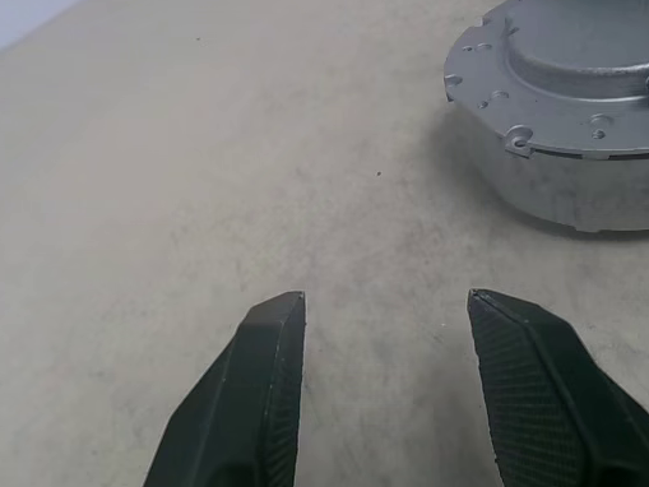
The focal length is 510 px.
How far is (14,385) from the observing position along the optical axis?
0.161 meters

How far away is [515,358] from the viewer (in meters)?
0.077

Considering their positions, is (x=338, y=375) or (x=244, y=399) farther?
(x=338, y=375)

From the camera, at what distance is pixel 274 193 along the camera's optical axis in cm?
18.8

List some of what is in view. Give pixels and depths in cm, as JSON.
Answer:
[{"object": "motor housing", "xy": [599, 198], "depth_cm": 11.9}]

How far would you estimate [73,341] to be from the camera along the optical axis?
16.7 cm

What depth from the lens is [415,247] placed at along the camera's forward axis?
15.2 cm

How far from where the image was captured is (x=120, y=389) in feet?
0.484

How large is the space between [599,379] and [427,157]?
0.124 meters

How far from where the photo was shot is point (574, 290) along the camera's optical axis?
0.127 meters

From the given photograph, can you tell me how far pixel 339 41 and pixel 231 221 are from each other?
122 mm

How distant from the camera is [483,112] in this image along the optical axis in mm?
131

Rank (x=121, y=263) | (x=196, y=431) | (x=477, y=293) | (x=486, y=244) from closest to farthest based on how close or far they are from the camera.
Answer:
(x=196, y=431)
(x=477, y=293)
(x=486, y=244)
(x=121, y=263)

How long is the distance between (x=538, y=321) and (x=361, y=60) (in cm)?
18.7

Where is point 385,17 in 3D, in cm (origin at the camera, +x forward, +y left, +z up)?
(25.5, -3.1, 11.4)

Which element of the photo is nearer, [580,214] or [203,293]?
[580,214]

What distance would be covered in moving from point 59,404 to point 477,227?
5.40 inches

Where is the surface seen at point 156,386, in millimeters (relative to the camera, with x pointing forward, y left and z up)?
(144, 49, -42)
